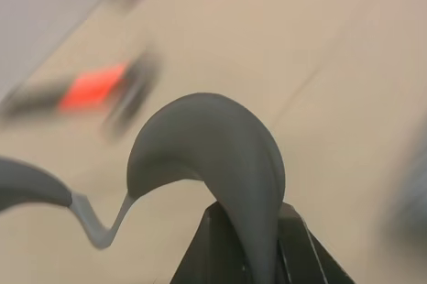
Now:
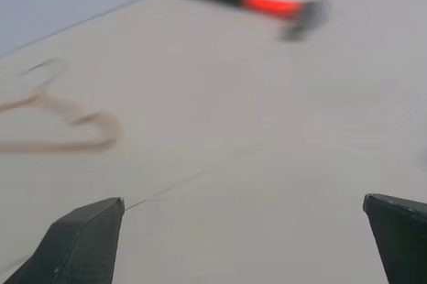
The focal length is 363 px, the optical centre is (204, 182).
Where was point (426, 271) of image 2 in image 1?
on the gripper
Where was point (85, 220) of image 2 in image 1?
on the gripper
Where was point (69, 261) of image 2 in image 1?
on the gripper
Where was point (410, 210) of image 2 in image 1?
on the gripper
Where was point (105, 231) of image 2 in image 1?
on the gripper
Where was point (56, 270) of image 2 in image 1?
on the gripper
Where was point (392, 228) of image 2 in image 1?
on the gripper
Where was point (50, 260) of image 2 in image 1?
on the gripper
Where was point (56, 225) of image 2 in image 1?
on the gripper
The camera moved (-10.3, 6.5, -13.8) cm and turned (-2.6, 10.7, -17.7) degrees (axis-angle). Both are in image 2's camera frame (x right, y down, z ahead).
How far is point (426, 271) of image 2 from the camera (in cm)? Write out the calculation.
Same point in image 1: it moves with the camera, so can't triangulate
Estimated depth ≈ 7.3 cm
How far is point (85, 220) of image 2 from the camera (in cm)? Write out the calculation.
Same point in image 1: it moves with the camera, so can't triangulate
Estimated depth ≈ 7.6 cm
